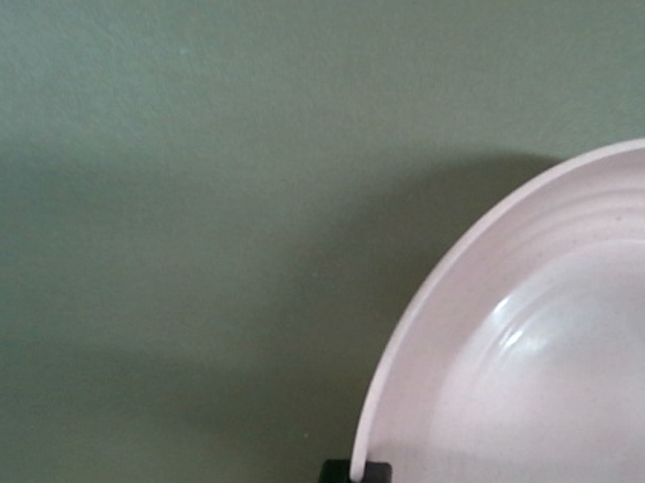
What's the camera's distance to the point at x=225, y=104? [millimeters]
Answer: Approximately 236 mm
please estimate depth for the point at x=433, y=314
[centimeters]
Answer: Approximately 17.4 cm
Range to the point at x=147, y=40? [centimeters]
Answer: Approximately 23.6 cm
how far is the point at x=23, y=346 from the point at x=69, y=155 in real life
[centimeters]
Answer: Approximately 8.1 cm
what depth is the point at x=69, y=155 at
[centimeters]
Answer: Approximately 24.3 cm
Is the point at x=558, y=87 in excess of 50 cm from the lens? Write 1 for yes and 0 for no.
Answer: 0
